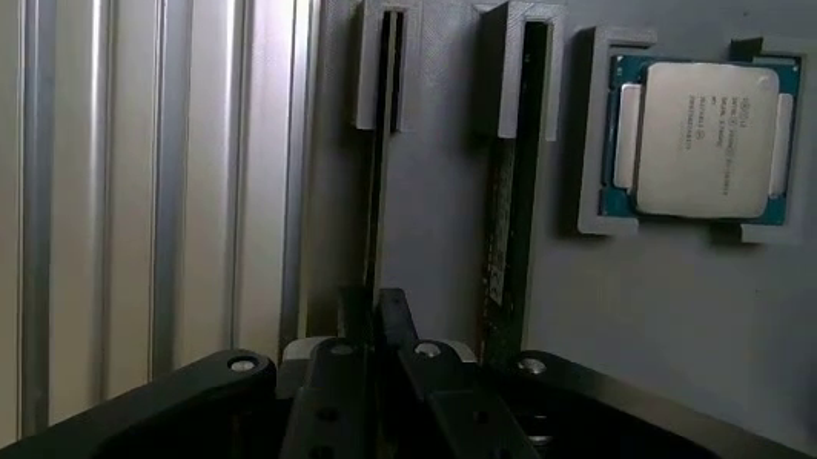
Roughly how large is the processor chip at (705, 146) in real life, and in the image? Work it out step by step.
Physical span: about 4.2 cm
Edges: (700, 216), (713, 63)
Apparent span = sqrt((713 - 700)^2 + (216 - 63)^2) = 154 px
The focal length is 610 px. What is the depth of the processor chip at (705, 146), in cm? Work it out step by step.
Depth = focal length * physical span / apparent span = 610 * 4.2 / 154 = 16.6 cm
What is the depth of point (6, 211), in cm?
18.2
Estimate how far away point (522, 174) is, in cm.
15.6
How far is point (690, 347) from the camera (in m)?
0.181
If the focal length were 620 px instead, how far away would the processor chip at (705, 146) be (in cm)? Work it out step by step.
Depth = focal length * physical span / apparent span = 620 * 4.2 / 154 = 16.9 cm
